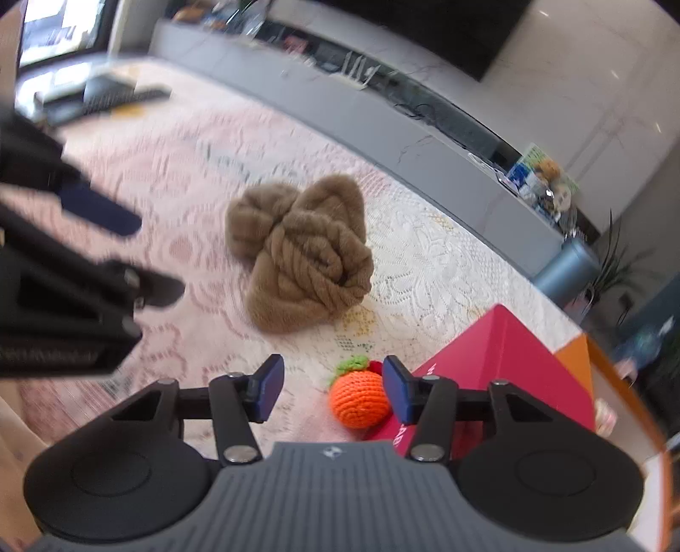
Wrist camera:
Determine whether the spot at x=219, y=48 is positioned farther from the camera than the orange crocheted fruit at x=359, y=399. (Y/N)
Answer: Y.
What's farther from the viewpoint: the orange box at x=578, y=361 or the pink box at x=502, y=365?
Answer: The orange box lies farther out.
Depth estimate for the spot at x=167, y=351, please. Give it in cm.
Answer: 18.6cm or so.
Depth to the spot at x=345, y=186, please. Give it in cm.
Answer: Roughly 24.7cm.
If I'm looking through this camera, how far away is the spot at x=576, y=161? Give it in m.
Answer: Roughly 1.319m.
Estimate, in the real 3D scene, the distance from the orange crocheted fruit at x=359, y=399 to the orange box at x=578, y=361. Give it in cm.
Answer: roughly 19.6cm
